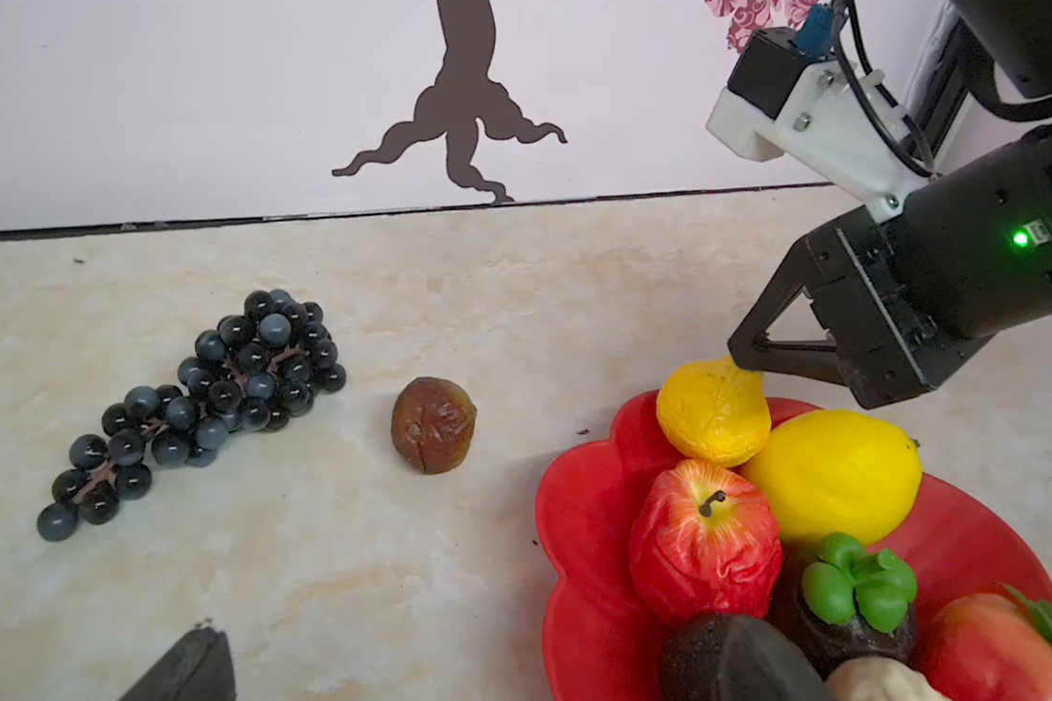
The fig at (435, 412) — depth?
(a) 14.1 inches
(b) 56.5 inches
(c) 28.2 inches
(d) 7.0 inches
a
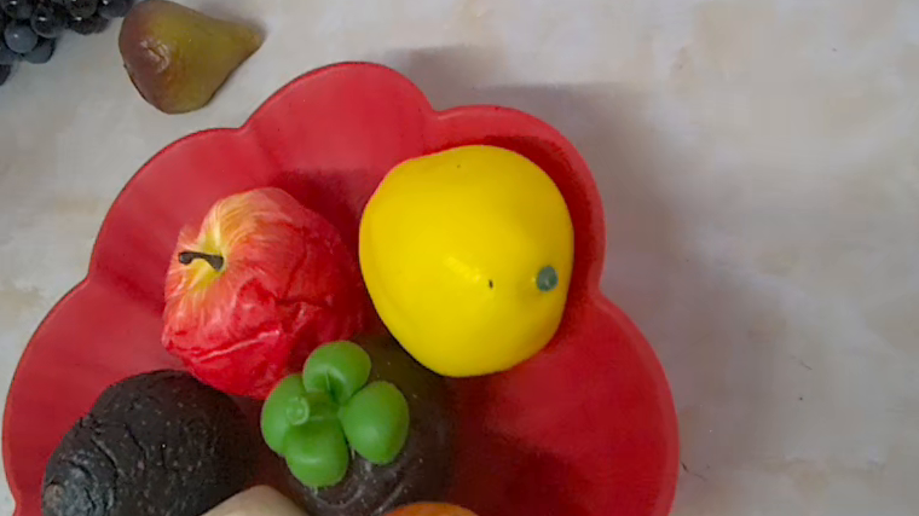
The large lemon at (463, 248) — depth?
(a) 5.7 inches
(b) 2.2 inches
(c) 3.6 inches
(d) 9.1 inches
d
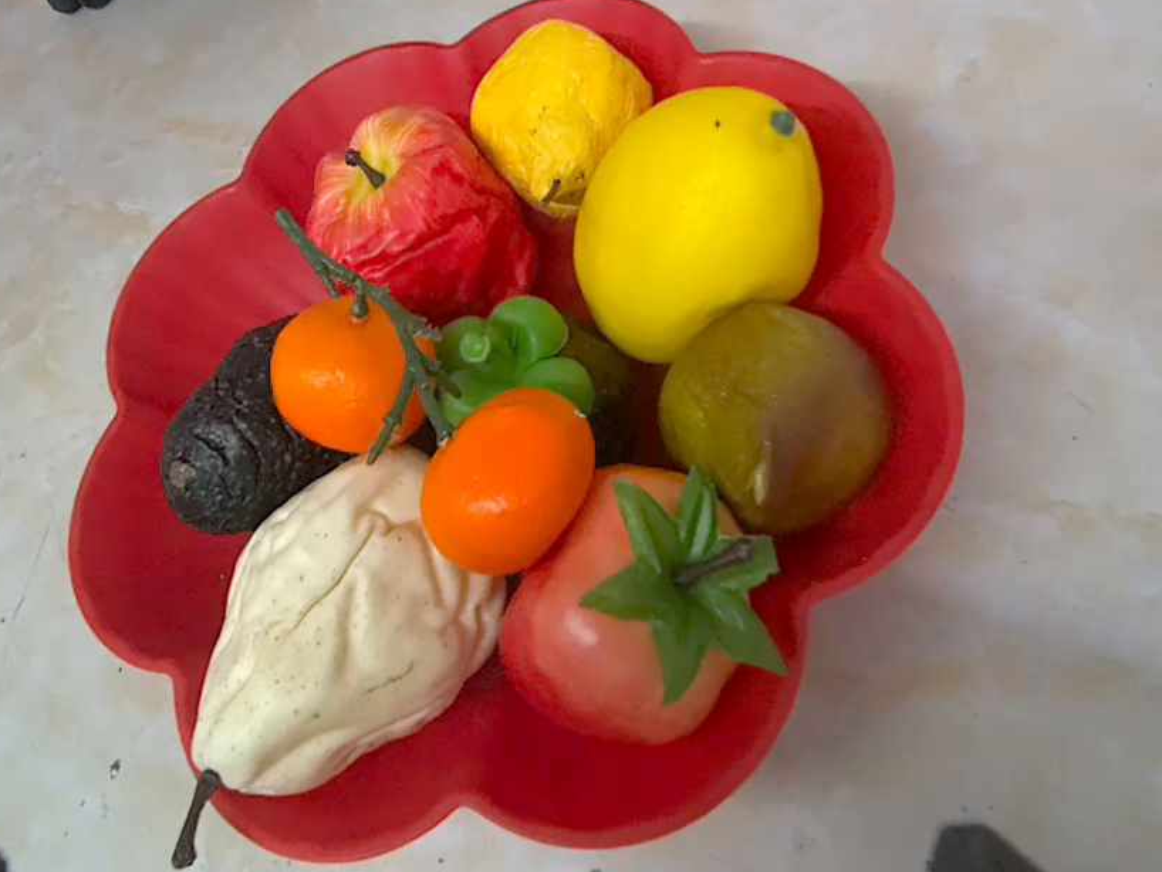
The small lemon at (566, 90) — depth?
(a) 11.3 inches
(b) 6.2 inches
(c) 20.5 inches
a
